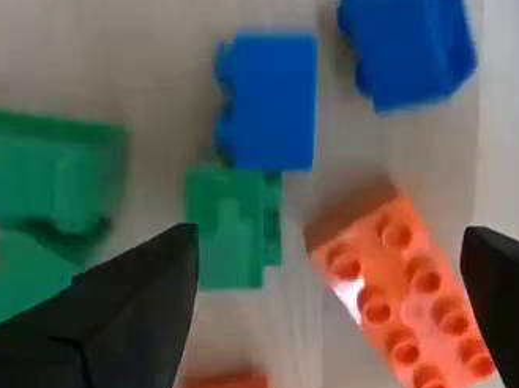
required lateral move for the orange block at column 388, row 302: right
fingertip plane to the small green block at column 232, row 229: 21 mm
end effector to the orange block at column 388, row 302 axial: 27 mm
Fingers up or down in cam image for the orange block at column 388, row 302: down
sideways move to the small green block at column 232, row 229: left: 25 mm
